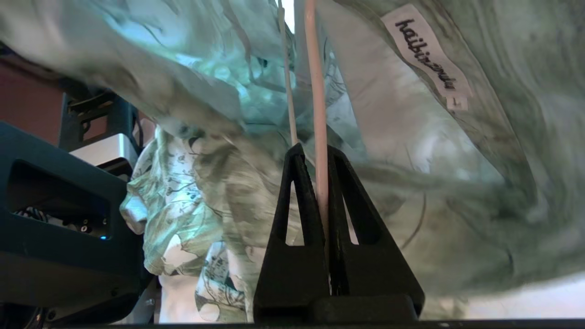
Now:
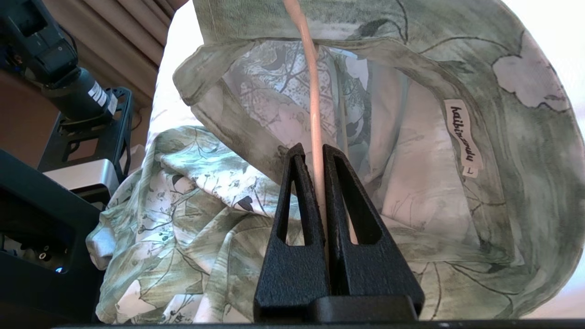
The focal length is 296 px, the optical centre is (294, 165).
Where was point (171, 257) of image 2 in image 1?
[203, 212]
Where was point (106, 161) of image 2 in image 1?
[120, 135]
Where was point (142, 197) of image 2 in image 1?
[164, 162]
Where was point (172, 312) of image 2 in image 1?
[213, 258]
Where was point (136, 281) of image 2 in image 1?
[176, 236]
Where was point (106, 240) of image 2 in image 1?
[138, 207]
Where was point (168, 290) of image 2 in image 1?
[205, 239]
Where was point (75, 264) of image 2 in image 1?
[116, 231]
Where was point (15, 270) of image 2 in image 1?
[68, 239]
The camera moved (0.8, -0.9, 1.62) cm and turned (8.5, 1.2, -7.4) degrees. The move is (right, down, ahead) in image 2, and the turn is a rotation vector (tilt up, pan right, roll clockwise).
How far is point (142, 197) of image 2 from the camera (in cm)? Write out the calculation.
In image 1: (164, 162)
Lens distortion: small
With the camera's turn undone = (164, 162) rotated by (-8.5, -1.2, 7.4) degrees = (154, 189)
Disparity in x = 154 - 142 = 12 px
Pixels from centre = 154 - 294 = -140 px
Depth = (focal length * move right - pixels from centre * move ahead) / disparity = (296 * 0.8 - (-140) * 1.62) / 12 = (236.8 - (-226.8)) / 12 = 463.6 / 12 = 38.6 cm
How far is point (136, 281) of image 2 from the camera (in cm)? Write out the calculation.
In image 1: (176, 236)
Lens distortion: small
With the camera's turn undone = (176, 236) rotated by (-8.5, -1.2, 7.4) degrees = (152, 268)
Disparity in x = 152 - 136 = 16 px
Pixels from centre = 152 - 294 = -142 px
Depth = (focal length * move right - pixels from centre * move ahead) / disparity = (296 * 0.8 - (-142) * 1.62) / 16 = (236.8 - (-230.04)) / 16 = 466.84 / 16 = 29.2 cm
